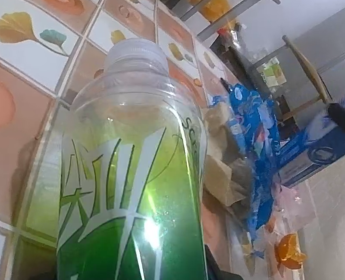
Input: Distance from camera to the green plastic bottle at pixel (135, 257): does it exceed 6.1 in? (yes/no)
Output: no
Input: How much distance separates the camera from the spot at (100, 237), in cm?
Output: 7.8 cm
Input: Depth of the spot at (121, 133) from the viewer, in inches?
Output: 4.0 in
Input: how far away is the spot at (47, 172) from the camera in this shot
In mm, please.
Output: 141 mm
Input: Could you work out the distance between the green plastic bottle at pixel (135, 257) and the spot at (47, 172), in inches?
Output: 3.7 in
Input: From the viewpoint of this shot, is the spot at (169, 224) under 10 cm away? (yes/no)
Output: yes
